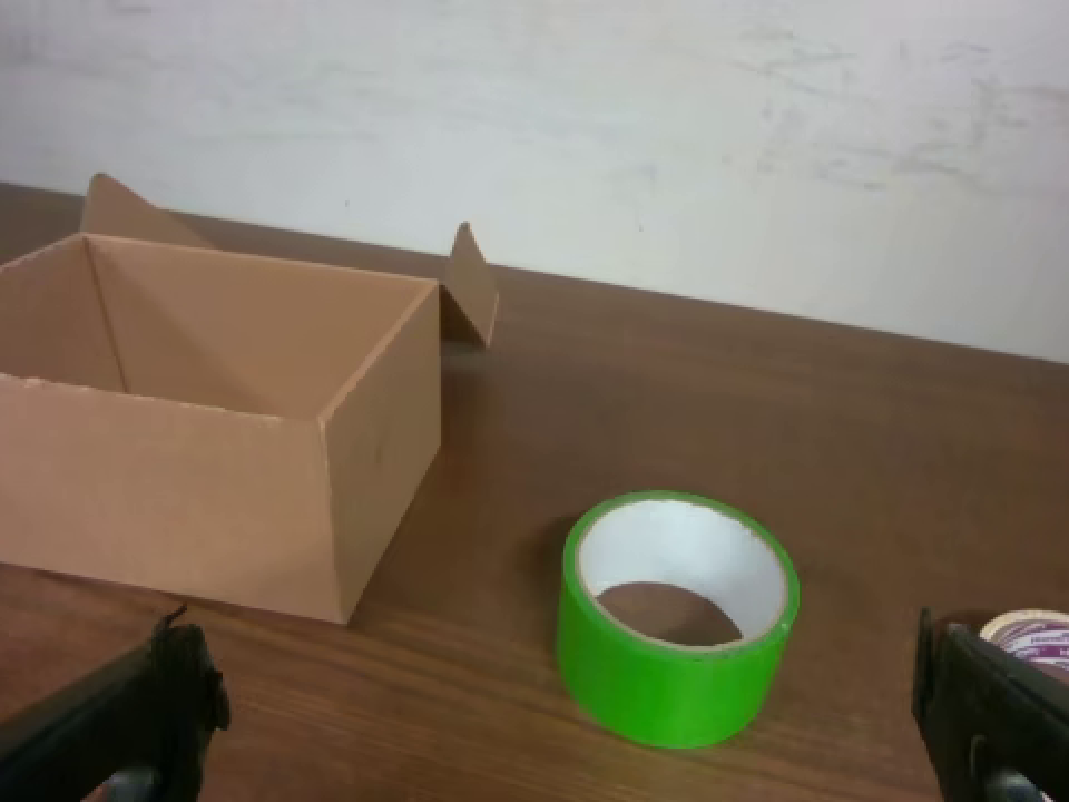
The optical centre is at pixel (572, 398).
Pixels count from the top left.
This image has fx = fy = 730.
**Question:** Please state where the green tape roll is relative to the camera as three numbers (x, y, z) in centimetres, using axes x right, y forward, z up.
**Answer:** (3.5, 24.7, -10.1)

